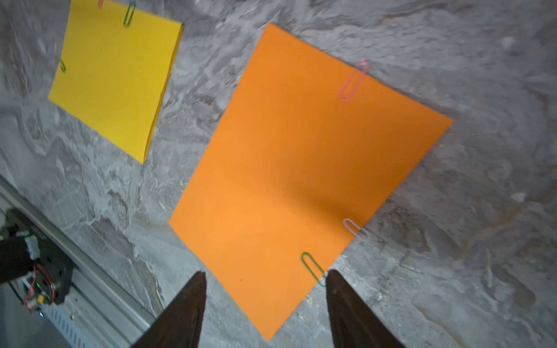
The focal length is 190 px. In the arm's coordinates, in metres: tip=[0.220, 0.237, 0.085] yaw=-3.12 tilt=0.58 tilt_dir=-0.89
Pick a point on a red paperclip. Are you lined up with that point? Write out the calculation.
Red paperclip: pixel (364, 64)
Where the gripper would land: (301, 234)
Offset right in the picture ≈ 0.047 m
Offset up in the picture ≈ 0.124 m
Picture right, in the arm's axes = (cos(yaw), sin(yaw)) = (cos(-3.12), sin(-3.12)) = (-1.000, -0.022)
Picture up, in the arm's axes = (-sin(yaw), cos(yaw)) = (0.022, -1.000)
Move = offset right · picture right + offset up · picture up = 0.047 · (-1.000, -0.022) + 0.124 · (0.022, -1.000) = (-0.044, -0.125) m
Goal = tip + move = (0.220, 0.237) + (-0.044, -0.125) = (0.176, 0.112) m
Length of the move = √((-0.044)² + (-0.125)²) = 0.133 m
Lined up (within 0.02 m)? 0.133 ≥ 0.02, so no
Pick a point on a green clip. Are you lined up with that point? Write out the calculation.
Green clip: pixel (304, 254)
Where the gripper would land: (301, 234)
Offset right in the picture ≈ 0.004 m
Offset up in the picture ≈ -0.015 m
Picture right, in the arm's axes = (cos(yaw), sin(yaw)) = (cos(-3.12), sin(-3.12)) = (-1.000, -0.022)
Picture up, in the arm's axes = (-sin(yaw), cos(yaw)) = (0.022, -1.000)
Move = offset right · picture right + offset up · picture up = 0.004 · (-1.000, -0.022) + (-0.015) · (0.022, -1.000) = (-0.004, 0.015) m
Goal = tip + move = (0.220, 0.237) + (-0.004, 0.015) = (0.216, 0.252) m
Length of the move = √((-0.004)² + 0.015²) = 0.016 m
Lined up (within 0.02 m)? 0.016 < 0.02, so yes
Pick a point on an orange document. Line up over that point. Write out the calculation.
Orange document: pixel (306, 160)
Where the gripper would land: (301, 234)
Offset right in the picture ≈ 0.004 m
Offset up in the picture ≈ 0.059 m
Picture right, in the arm's axes = (cos(yaw), sin(yaw)) = (cos(-3.12), sin(-3.12)) = (-1.000, -0.022)
Picture up, in the arm's axes = (-sin(yaw), cos(yaw)) = (0.022, -1.000)
Move = offset right · picture right + offset up · picture up = 0.004 · (-1.000, -0.022) + 0.059 · (0.022, -1.000) = (-0.003, -0.059) m
Goal = tip + move = (0.220, 0.237) + (-0.003, -0.059) = (0.217, 0.178) m
Length of the move = √((-0.003)² + (-0.059)²) = 0.059 m
Lined up to begin with (within 0.02 m)? 0.059 ≥ 0.02, so no
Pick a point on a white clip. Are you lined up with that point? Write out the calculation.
White clip: pixel (347, 220)
Where the gripper would land: (301, 234)
Offset right in the picture ≈ 0.036 m
Offset up in the picture ≈ 0.015 m
Picture right, in the arm's axes = (cos(yaw), sin(yaw)) = (cos(-3.12), sin(-3.12)) = (-1.000, -0.022)
Picture up, in the arm's axes = (-sin(yaw), cos(yaw)) = (0.022, -1.000)
Move = offset right · picture right + offset up · picture up = 0.036 · (-1.000, -0.022) + 0.015 · (0.022, -1.000) = (-0.036, -0.016) m
Goal = tip + move = (0.220, 0.237) + (-0.036, -0.016) = (0.184, 0.221) m
Length of the move = √((-0.036)² + (-0.016)²) = 0.039 m
Lined up (within 0.02 m)? 0.039 ≥ 0.02, so no
